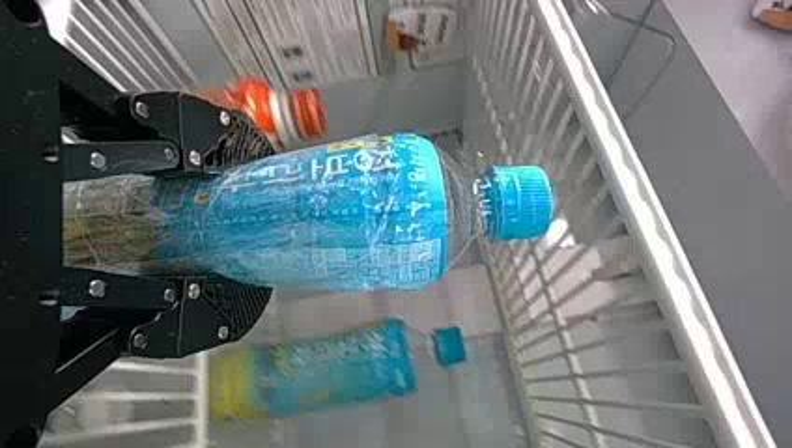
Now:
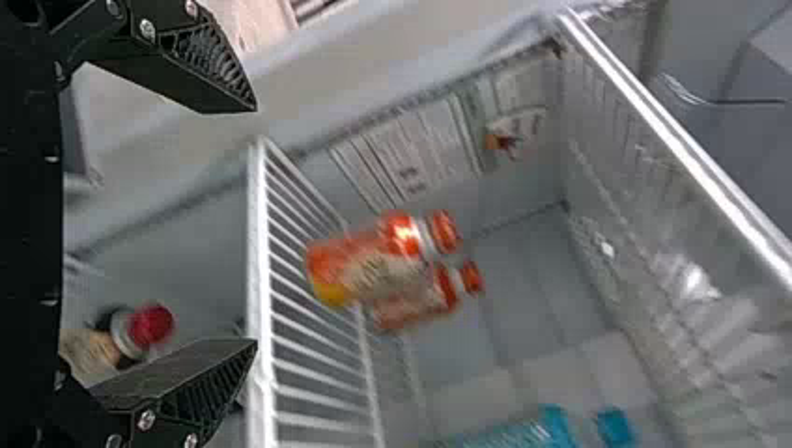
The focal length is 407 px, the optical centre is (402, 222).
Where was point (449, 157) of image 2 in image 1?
[342, 45]
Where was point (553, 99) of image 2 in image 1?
[464, 1]
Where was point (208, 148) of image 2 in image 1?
out of view
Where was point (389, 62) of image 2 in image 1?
out of view
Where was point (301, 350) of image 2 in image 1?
hidden
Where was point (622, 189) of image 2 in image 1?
[509, 109]
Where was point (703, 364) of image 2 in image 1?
[541, 294]
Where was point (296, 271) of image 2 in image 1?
hidden
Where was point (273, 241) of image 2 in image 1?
hidden
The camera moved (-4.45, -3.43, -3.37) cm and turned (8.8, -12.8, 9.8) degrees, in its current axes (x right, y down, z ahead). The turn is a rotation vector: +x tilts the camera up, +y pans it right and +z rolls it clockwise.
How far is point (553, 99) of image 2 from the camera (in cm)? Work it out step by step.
In image 1: (464, 1)
Lens distortion: small
Corrected for the turn = (464, 1) rotated by (-8.8, 12.8, -9.8) degrees = (520, 53)
Parallax in y = 53 - 99 = -46 px
Pixels from centre = 53 - 222 = -169 px
Depth = (focal length · move down - pixels from centre · move ahead) / parallax = (407 · (-3.43) - (-169) · (-3.37)) / (-46) = (-1396.01 - 569.53) / (-46) = -1965.54 / (-46) = 42.7 cm
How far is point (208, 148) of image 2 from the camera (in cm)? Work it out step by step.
In image 1: out of view, so can't triangulate
Depth ≈ 38.2 cm
